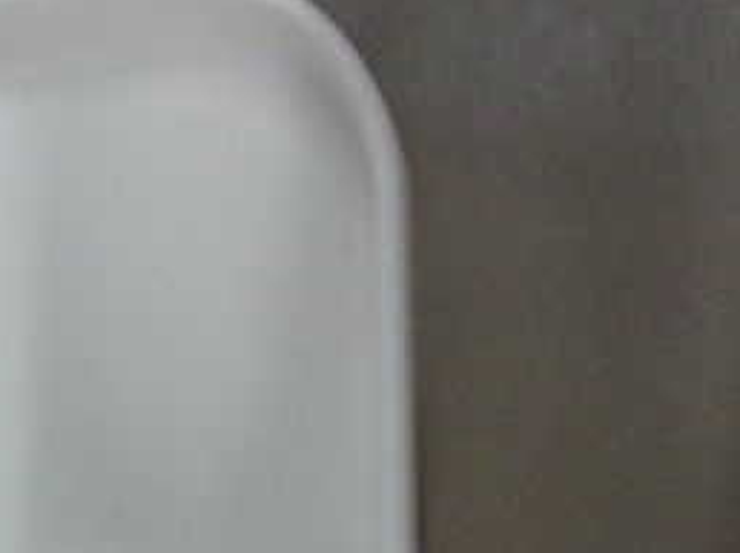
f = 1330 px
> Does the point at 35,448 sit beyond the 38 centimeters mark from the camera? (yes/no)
No
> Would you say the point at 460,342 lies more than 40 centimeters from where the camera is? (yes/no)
No
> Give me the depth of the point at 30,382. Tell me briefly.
Somewhere near 22.7 centimeters.
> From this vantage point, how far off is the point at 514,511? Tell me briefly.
That's 24.3 centimeters.
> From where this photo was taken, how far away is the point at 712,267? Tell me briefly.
24.3 centimeters from the camera.
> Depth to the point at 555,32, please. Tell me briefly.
It's about 25.5 centimeters away.
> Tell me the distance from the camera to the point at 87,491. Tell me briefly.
I'd estimate 22.5 centimeters.
